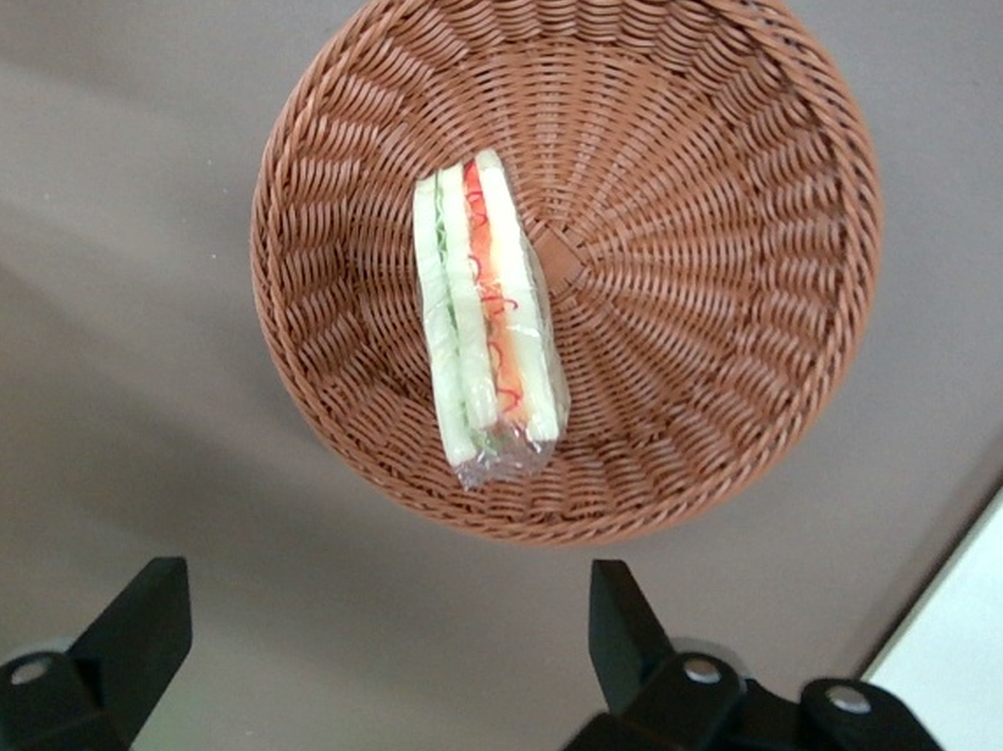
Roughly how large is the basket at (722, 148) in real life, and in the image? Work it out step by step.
Real size ≈ 29.0 cm
Edges: (344, 459), (790, 14)
Size in the image = √((790 − 344)² + (459 − 14)²) = 630 px
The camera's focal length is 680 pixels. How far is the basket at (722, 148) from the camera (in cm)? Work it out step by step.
Distance from the camera = focal length × real size / size in the image = 680 × 29.0 / 630 = 31.3 cm
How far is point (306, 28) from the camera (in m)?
0.35
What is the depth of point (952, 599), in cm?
40.5
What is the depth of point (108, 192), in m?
0.39
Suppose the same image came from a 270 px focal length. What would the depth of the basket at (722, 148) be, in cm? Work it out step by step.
Distance from the camera = focal length × real size / size in the image = 270 × 29.0 / 630 = 12.4 cm
